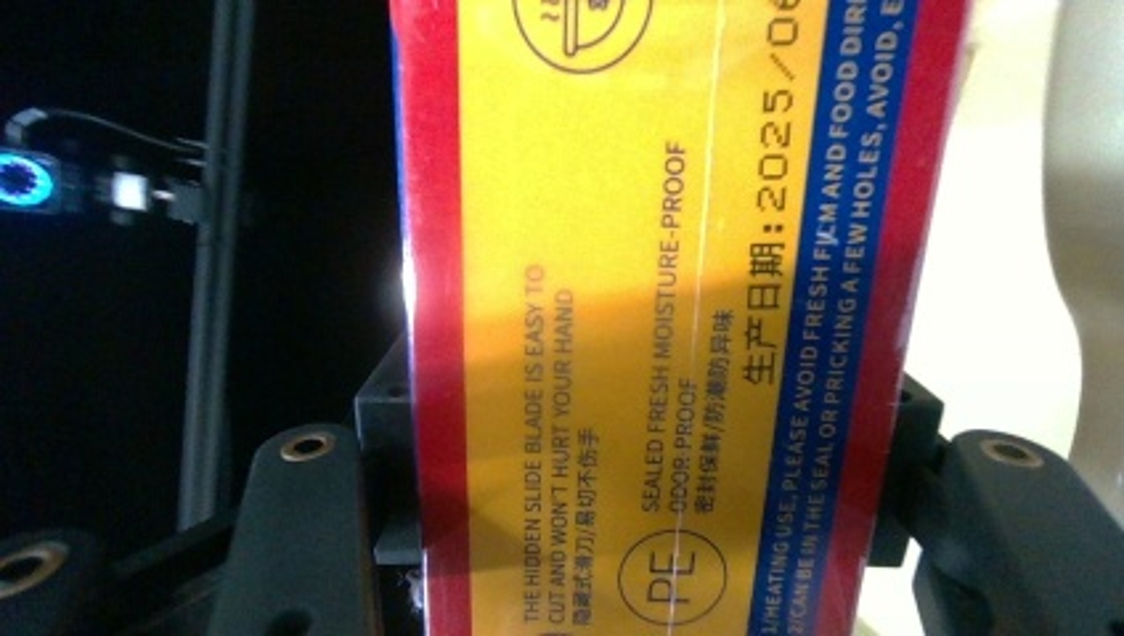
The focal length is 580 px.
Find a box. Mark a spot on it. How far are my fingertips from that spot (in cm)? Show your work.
Where the fingertips would meet: pixel (606, 351), depth ≈ 11.2 cm
Box: pixel (677, 319), depth ≈ 6.5 cm
Forward = object depth - fingertip depth = 6.5 - 11.2 = -4.7 cm
Right of the fingertips ≈ 0.4 cm
Down from the fingertips ≈ -0.6 cm
Straight-line distance = sqrt(forward^2 + right^2 + down^2) = sqrt((-4.7)^2 + 0.4^2 + (-0.6)^2) = 4.8 cm
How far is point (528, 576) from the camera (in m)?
0.08
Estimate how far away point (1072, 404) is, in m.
0.22
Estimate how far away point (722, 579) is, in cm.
7.6
